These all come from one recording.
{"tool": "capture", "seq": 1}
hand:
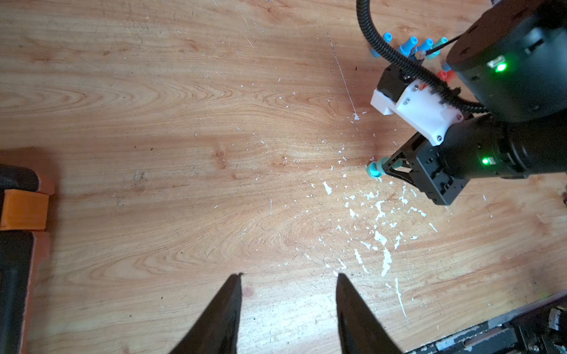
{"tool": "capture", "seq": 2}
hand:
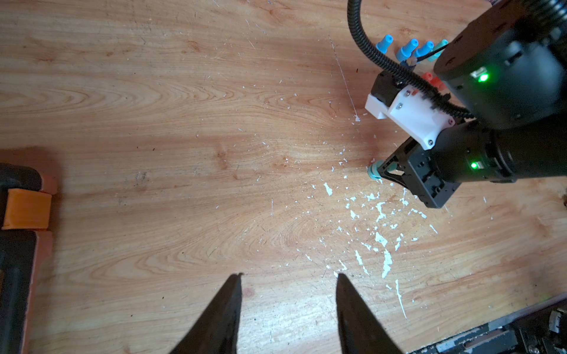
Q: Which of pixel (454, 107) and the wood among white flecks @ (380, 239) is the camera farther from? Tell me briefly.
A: Farther: the wood among white flecks @ (380, 239)
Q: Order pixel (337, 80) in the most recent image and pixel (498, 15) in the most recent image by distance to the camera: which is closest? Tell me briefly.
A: Should be pixel (498, 15) in the most recent image.
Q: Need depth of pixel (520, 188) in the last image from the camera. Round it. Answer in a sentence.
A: It's about 42 cm away.
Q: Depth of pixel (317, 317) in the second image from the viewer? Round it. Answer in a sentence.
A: That's 26 cm.
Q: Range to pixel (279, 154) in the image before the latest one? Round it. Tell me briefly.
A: About 31 cm.
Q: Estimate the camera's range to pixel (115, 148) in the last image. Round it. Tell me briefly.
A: Maybe 26 cm.
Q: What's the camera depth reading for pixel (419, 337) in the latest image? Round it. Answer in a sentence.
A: Its depth is about 29 cm.
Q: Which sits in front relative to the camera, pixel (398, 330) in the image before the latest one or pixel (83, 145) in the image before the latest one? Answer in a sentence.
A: Pixel (83, 145) in the image before the latest one is closest.
